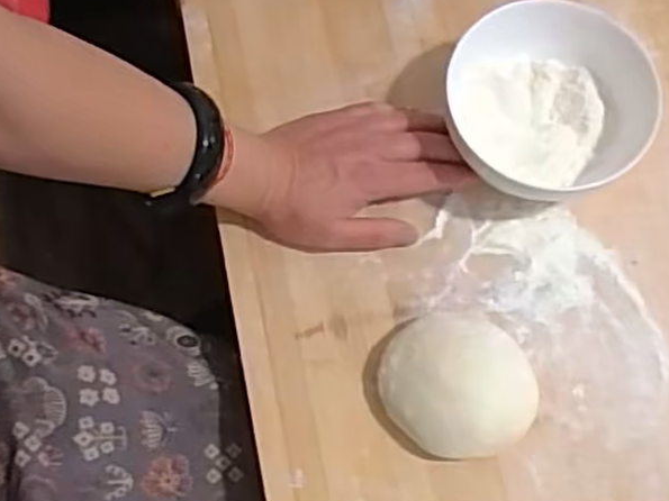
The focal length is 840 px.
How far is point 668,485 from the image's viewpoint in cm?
50.0

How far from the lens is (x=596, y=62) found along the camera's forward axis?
1.802 feet

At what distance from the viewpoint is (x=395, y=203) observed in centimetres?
54.8

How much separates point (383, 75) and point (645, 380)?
0.26 metres

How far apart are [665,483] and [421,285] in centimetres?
18.7

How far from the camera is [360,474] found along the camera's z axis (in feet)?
1.65

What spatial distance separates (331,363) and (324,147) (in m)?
0.14

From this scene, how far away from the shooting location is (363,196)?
52.3cm

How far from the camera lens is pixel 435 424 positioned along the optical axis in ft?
1.58

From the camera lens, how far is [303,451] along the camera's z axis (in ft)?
1.65

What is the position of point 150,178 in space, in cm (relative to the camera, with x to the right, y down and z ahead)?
(-9.7, -3.8, 43.7)

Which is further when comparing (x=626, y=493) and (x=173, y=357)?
(x=173, y=357)

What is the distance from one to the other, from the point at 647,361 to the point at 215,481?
0.29m

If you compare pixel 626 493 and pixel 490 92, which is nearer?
pixel 626 493

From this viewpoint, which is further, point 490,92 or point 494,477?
point 490,92

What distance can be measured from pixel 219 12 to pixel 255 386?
27.0cm

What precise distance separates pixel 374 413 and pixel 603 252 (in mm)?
181

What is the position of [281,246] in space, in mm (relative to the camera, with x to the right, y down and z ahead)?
(-34, -3, 541)

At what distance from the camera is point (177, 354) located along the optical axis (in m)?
0.56

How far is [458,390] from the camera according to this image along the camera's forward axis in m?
0.48

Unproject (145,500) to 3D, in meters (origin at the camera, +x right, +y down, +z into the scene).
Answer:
(-0.118, 0.156, 0.519)
